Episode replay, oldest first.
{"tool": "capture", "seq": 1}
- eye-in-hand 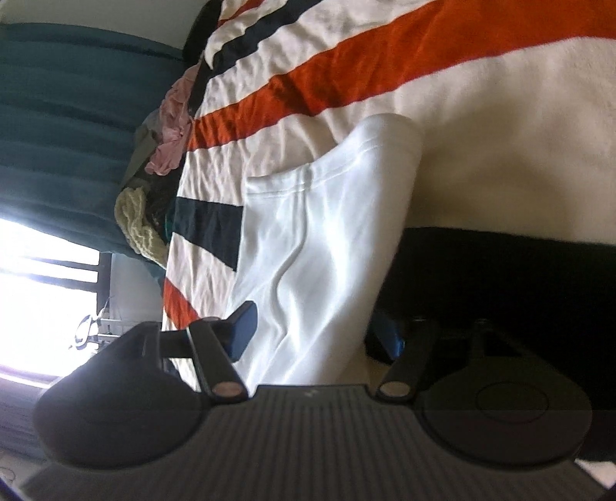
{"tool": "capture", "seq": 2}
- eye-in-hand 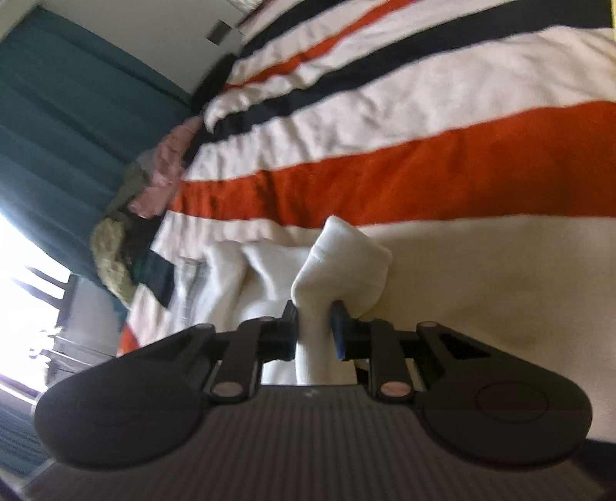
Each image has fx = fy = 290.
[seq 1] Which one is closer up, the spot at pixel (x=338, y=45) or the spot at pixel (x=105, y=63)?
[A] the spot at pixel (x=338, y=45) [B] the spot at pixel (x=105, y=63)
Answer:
[A]
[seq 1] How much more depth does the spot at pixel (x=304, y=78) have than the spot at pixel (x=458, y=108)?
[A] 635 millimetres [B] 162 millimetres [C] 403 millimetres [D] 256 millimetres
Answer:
[B]
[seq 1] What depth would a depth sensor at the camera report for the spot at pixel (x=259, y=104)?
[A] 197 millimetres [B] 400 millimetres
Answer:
[B]
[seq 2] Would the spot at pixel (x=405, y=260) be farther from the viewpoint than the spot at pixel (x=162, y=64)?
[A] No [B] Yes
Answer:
[A]
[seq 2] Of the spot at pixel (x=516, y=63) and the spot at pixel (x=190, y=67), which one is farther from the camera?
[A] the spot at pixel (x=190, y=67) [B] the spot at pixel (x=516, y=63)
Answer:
[A]
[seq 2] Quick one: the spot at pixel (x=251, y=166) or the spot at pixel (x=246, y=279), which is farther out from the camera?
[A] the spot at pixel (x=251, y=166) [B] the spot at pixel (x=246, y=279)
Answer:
[A]
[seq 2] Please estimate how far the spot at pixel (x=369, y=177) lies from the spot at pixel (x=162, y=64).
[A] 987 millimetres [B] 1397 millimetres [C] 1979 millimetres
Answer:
[C]
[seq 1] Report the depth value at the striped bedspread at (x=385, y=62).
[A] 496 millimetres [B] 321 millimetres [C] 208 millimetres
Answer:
[C]
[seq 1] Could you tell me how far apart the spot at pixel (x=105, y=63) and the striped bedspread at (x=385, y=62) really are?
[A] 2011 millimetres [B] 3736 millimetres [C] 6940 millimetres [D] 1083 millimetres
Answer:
[A]
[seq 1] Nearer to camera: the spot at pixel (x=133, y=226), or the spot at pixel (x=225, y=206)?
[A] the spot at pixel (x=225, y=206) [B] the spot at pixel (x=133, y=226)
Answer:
[A]
